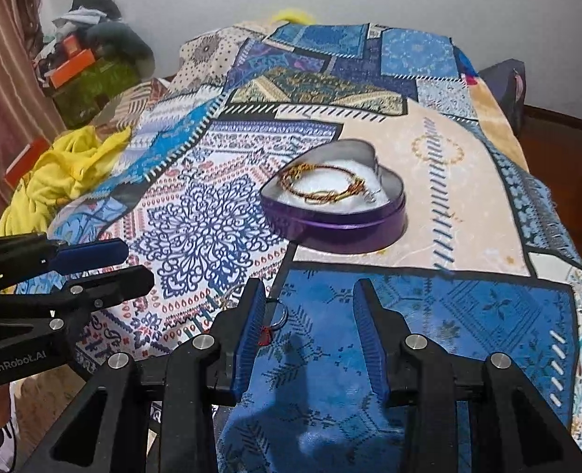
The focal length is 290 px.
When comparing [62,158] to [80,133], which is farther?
[80,133]

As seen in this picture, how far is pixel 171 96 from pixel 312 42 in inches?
15.98

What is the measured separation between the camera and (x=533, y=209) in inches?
7.16

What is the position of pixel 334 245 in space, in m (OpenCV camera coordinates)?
(0.029, 0.006, 0.188)

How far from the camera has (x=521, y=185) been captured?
206 mm

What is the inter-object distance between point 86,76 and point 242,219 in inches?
63.44

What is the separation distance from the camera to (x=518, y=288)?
5.36 inches

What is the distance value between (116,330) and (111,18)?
6.246 ft

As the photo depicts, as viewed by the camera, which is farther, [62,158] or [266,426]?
[62,158]

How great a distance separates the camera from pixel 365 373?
0.441 feet

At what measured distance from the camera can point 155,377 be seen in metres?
0.07

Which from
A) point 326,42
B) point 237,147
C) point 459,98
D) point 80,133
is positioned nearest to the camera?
point 237,147

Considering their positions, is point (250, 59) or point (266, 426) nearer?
point (266, 426)

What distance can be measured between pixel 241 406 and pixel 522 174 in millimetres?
318

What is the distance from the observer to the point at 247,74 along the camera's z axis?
18.66 inches

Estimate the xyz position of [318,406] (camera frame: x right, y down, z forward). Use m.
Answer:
(0.013, 0.087, 0.128)

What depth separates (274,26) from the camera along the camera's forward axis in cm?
67.9

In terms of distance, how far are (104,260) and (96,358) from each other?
0.07 m

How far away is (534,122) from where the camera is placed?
116.4 cm

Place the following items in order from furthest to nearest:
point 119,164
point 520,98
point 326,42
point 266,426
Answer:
point 520,98
point 326,42
point 119,164
point 266,426

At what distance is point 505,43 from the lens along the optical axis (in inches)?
36.30

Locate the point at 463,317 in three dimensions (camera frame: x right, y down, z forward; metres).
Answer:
(0.094, 0.047, 0.135)

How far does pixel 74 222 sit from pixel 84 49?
1551 mm
